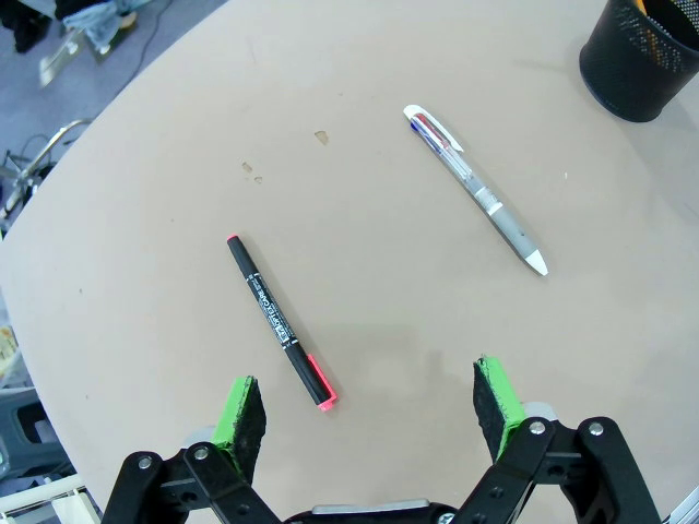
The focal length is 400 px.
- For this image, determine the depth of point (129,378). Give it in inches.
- It's 10.8 in away.
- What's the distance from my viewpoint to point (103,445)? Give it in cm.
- Maybe 27.5 cm.
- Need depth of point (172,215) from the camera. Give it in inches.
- Estimated at 11.1 in.
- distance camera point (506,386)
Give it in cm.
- It's about 11.8 cm away.
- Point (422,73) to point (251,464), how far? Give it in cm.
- They're about 26.4 cm apart.
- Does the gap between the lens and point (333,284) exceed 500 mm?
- no
